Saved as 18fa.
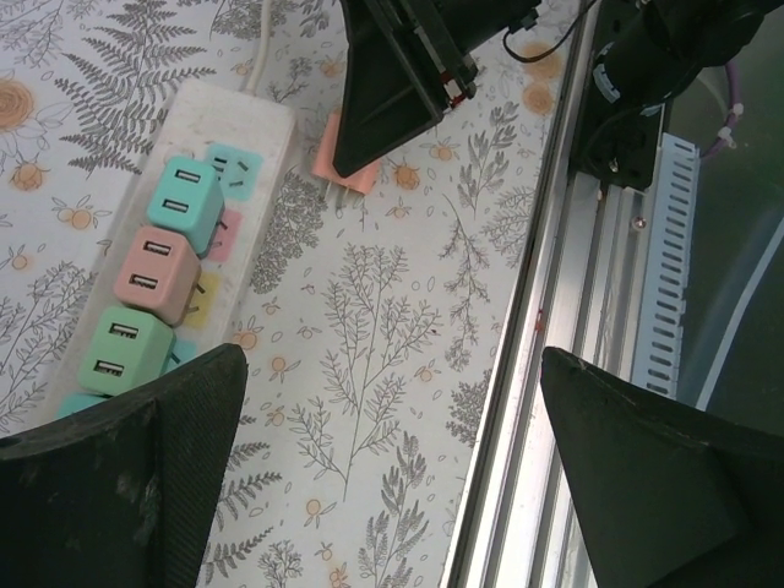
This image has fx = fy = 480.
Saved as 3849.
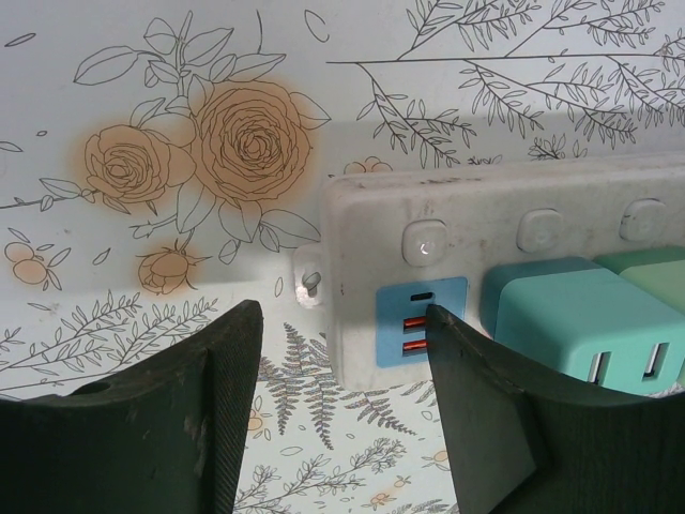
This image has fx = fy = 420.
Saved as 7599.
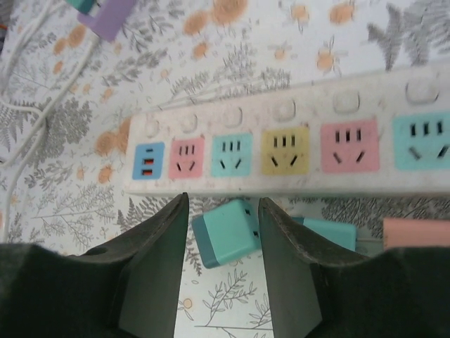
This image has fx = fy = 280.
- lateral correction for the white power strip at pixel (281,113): Right.
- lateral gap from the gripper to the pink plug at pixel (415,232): 0.11 m to the right.
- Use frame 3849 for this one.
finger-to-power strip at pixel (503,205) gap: 0.07 m.
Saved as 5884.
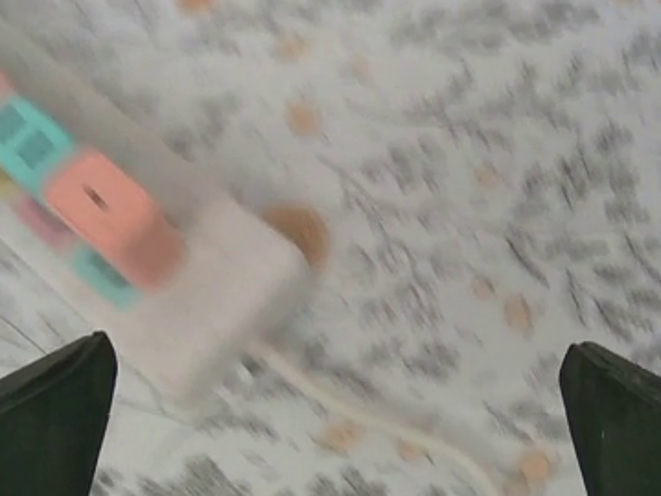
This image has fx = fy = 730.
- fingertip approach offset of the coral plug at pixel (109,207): 0.10 m.
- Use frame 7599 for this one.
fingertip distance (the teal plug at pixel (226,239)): 0.07 m.
